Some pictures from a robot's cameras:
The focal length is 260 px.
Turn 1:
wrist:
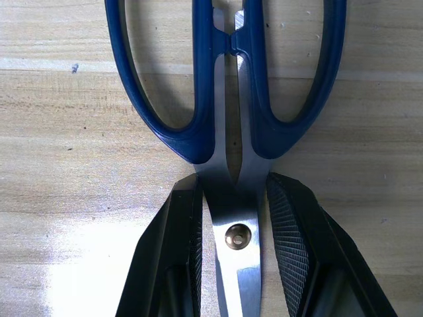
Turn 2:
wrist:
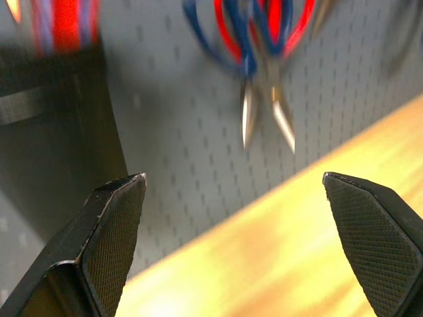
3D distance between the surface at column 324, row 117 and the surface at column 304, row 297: 23.9 cm
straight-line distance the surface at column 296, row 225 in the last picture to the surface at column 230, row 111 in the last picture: 16.8 cm
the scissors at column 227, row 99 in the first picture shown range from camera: 10.6 cm
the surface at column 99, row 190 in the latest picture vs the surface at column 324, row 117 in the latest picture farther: The surface at column 324, row 117 in the latest picture
